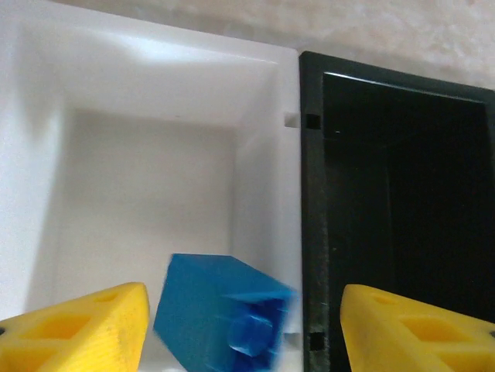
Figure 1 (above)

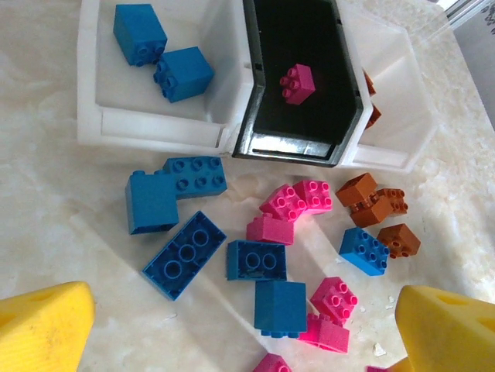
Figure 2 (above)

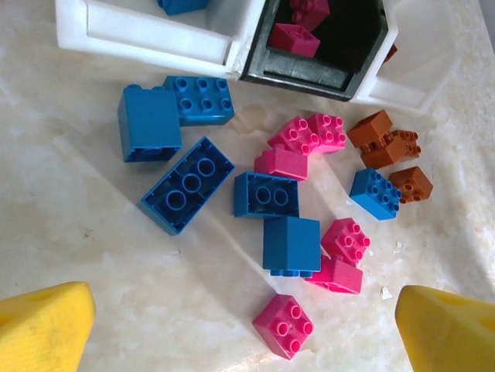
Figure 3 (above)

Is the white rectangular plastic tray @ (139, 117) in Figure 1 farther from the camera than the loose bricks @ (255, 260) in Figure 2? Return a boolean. false
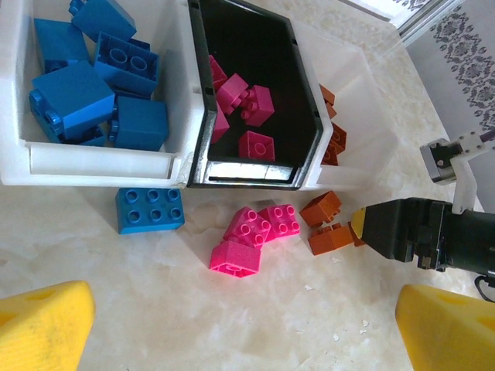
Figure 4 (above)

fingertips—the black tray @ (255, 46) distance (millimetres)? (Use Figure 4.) 316 mm
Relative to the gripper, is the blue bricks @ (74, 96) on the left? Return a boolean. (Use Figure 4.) true
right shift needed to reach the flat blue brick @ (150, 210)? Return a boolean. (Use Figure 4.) false
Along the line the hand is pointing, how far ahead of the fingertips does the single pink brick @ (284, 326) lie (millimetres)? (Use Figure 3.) 79 mm
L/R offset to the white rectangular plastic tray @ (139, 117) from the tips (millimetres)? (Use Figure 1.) left by 64 mm
